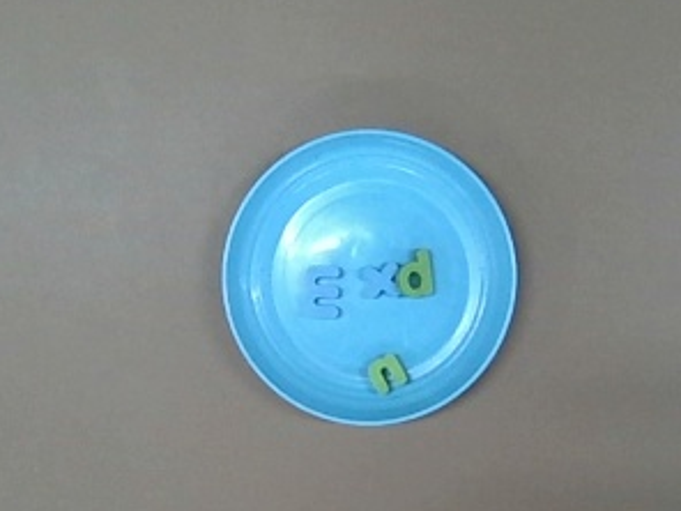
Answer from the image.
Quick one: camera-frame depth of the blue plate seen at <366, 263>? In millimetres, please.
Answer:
around 619mm
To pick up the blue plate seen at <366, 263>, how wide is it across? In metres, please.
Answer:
around 0.199m
